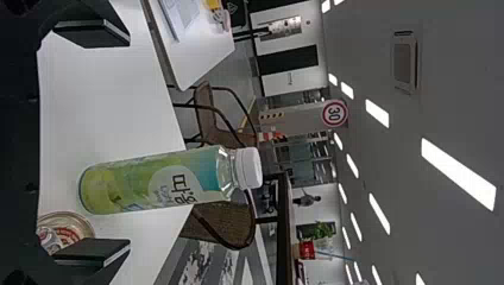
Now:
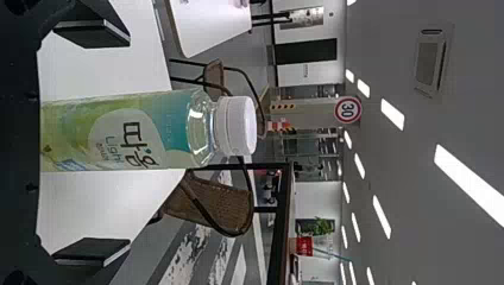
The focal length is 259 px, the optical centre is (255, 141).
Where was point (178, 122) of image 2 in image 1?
[211, 172]
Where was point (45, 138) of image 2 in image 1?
[115, 190]
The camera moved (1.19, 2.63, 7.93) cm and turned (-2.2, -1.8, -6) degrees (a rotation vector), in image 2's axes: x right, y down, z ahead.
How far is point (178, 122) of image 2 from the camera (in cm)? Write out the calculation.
Match in image 1: (211, 172)
Lens distortion: small
With the camera's turn undone = (211, 172) rotated by (2.2, 1.8, 6) degrees = (217, 158)
Shift in x = 217 - 178 = 39 px
Pixels from centre = 217 - 255 = -38 px
Depth = (focal length × move right - pixels from centre × move ahead) / shift = (259 × 1.19 - (-38) × 7.93) / 39 = (308.21 - (-301.34)) / 39 = 609.55 / 39 = 15.6 cm
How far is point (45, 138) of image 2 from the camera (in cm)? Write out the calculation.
Match in image 1: (115, 190)
Lens distortion: small
With the camera's turn undone = (115, 190) rotated by (2.2, 1.8, 6) degrees = (122, 165)
Shift in x = 122 - 45 = 77 px
Pixels from centre = 122 - 255 = -133 px
Depth = (focal length × move right - pixels from centre × move ahead) / shift = (259 × 1.19 - (-133) × 7.93) / 77 = (308.21 - (-1054.69)) / 77 = 1362.9 / 77 = 17.7 cm
